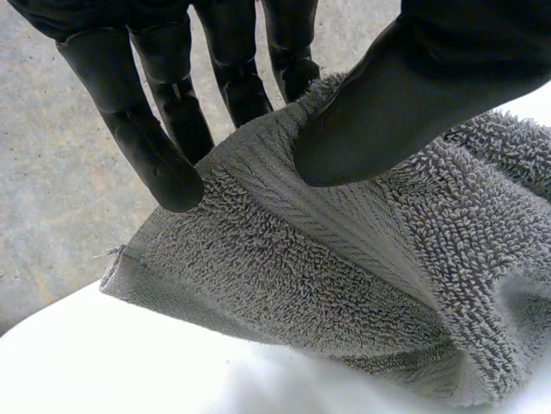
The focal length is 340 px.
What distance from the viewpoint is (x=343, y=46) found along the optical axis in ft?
2.138

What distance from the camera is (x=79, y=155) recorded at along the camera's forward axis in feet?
1.747

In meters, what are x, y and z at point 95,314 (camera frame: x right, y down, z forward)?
(-0.247, 0.142, 0.458)

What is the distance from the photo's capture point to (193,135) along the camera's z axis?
5.60 inches

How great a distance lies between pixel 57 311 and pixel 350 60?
0.681 metres

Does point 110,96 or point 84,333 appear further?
point 84,333

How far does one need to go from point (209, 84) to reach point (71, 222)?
325mm

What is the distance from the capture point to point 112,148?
547 mm

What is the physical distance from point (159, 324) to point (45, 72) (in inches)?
16.25

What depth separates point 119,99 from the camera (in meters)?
0.108

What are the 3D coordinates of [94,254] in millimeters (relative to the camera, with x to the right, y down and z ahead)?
(-309, 76, 571)

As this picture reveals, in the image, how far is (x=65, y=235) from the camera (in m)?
0.549

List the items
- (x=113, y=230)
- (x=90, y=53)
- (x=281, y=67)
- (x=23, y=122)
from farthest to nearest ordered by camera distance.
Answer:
1. (x=113, y=230)
2. (x=23, y=122)
3. (x=281, y=67)
4. (x=90, y=53)

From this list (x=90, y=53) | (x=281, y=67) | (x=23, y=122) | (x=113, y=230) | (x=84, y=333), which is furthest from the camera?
(x=113, y=230)

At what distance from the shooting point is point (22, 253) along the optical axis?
533 millimetres

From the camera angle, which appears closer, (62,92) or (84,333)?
(84,333)

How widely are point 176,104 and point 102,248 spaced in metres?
0.519

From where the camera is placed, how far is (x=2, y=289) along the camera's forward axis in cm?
53.3

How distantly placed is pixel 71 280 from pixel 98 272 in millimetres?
44

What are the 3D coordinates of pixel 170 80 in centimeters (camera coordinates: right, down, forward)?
(-4.1, -5.0, 13.1)

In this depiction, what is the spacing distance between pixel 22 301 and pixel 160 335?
359 millimetres

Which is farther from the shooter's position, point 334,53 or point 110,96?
point 334,53

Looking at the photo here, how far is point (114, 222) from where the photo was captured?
1.879 ft
